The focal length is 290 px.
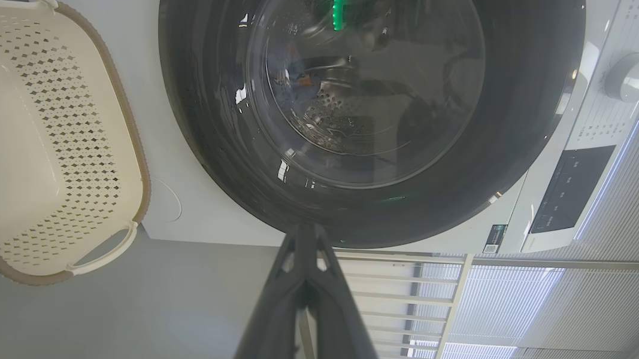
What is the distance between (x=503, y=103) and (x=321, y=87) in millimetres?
223

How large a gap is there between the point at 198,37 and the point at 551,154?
469 millimetres

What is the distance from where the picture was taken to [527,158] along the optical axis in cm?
34.4

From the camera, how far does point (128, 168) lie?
0.423 metres

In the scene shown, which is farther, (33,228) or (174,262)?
(174,262)

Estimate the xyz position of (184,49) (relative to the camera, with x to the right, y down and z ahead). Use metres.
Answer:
(-0.158, -0.152, 0.334)

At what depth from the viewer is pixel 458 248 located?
1.609 feet

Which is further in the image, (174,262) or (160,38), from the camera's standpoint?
(174,262)

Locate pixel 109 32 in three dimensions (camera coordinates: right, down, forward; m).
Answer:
(-0.274, -0.194, 0.366)

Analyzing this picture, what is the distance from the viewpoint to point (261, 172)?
41.5cm

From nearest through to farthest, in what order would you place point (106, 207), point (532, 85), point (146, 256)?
point (532, 85)
point (106, 207)
point (146, 256)

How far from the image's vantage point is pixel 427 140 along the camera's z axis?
1.285 ft

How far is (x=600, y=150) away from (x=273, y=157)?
1.465ft

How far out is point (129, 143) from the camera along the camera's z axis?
0.414m

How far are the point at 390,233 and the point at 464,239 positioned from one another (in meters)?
0.145

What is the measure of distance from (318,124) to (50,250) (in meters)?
0.373

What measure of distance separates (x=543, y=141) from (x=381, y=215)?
213mm

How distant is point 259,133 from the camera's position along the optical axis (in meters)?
0.405

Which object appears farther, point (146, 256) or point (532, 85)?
point (146, 256)

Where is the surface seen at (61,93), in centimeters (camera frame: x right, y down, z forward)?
(-35.6, -11.9, 38.3)

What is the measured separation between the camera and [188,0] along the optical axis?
308mm

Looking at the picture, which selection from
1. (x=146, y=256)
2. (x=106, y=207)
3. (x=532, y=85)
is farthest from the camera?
(x=146, y=256)

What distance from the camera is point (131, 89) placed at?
0.406m
